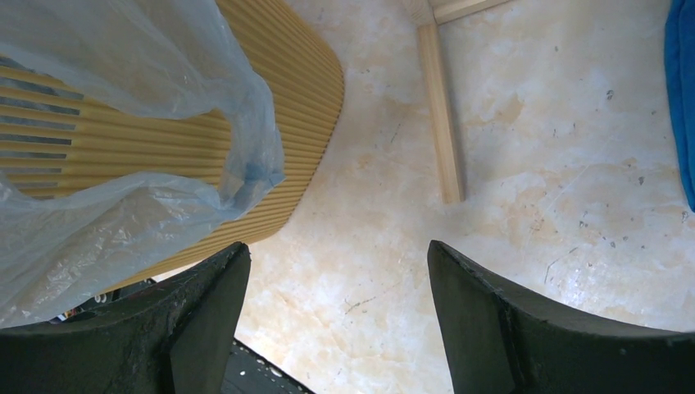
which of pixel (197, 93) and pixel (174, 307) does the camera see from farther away pixel (197, 93)
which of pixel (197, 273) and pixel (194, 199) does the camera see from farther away pixel (194, 199)
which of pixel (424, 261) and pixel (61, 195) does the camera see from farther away pixel (424, 261)
